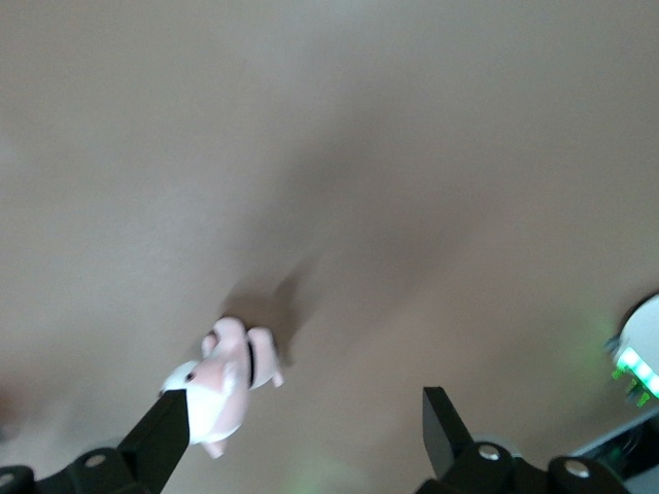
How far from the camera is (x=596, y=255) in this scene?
545 mm

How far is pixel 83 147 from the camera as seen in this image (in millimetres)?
497

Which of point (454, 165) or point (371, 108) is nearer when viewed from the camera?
point (371, 108)

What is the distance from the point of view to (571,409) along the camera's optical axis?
2.270ft

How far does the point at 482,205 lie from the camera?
51.5cm

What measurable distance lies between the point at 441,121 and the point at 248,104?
0.226 metres

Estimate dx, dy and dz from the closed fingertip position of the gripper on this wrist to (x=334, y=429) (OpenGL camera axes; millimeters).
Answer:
(15, -280, -580)

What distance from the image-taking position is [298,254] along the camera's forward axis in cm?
56.3

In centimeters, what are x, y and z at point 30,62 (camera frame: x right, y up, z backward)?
(-34.3, 21.2, -45.0)

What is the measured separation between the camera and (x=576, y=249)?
54.1 centimetres

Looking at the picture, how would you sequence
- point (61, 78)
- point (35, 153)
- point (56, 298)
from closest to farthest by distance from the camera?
point (61, 78)
point (35, 153)
point (56, 298)

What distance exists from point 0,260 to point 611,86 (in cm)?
84.0

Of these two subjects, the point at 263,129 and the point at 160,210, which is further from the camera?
the point at 160,210

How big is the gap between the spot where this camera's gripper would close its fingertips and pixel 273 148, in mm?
378

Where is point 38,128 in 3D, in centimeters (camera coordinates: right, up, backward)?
(-36.3, 14.9, -48.8)

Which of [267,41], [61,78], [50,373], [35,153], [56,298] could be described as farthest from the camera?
[50,373]

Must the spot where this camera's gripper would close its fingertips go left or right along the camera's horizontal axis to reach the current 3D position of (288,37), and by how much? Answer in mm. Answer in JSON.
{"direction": "left", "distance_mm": 36}

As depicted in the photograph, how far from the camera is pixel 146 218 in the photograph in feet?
1.783

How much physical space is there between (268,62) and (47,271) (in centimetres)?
45.6

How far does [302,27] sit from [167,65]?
0.520 feet

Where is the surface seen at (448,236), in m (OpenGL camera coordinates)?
(0.157, 0.017, -0.539)

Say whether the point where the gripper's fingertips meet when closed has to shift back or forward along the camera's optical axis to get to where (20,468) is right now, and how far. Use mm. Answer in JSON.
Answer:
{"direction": "back", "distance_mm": 64}

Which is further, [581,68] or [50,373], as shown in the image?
[50,373]

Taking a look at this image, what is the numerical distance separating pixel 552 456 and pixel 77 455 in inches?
37.35

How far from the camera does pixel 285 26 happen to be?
1.385 ft

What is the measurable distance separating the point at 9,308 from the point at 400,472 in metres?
0.765

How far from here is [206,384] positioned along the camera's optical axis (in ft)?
1.683
